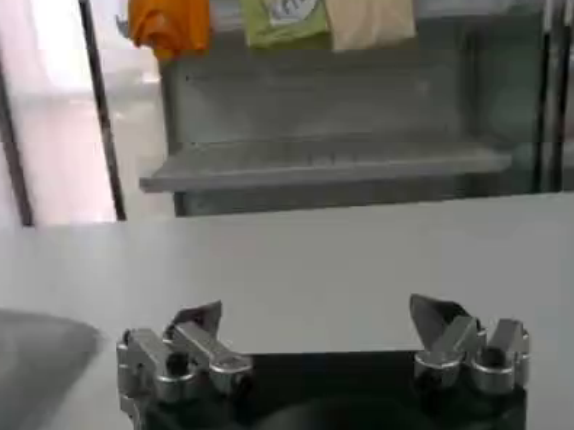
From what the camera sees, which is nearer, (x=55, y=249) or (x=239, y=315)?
(x=239, y=315)

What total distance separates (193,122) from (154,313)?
47.01 inches

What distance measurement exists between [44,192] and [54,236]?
141.9cm

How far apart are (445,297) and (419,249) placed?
0.10 meters

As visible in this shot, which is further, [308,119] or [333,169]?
[308,119]

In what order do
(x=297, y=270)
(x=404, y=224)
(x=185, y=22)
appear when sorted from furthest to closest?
1. (x=185, y=22)
2. (x=404, y=224)
3. (x=297, y=270)

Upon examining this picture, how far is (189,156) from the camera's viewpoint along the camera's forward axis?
138.6 centimetres

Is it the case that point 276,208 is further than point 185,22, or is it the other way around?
point 276,208

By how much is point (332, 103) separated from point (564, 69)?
668 mm

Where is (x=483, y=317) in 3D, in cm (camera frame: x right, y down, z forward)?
(14.5, 7.5, 34.9)

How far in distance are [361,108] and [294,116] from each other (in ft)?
0.68

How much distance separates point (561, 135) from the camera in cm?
101.1

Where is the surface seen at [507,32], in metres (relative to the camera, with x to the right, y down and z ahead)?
(0.541, -0.446, 1.144)

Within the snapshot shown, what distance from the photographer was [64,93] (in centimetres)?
175.4

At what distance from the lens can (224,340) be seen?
0.35 meters

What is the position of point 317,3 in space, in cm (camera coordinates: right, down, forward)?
(6.8, -46.6, 105.3)

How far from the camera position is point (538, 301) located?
362 millimetres

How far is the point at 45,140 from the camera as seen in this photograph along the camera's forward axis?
5.950 ft

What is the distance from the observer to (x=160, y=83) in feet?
4.87

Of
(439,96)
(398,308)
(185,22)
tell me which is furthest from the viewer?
(439,96)

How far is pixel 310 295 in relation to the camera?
40.5cm

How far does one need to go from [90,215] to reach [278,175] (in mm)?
1038

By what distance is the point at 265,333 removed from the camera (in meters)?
0.35
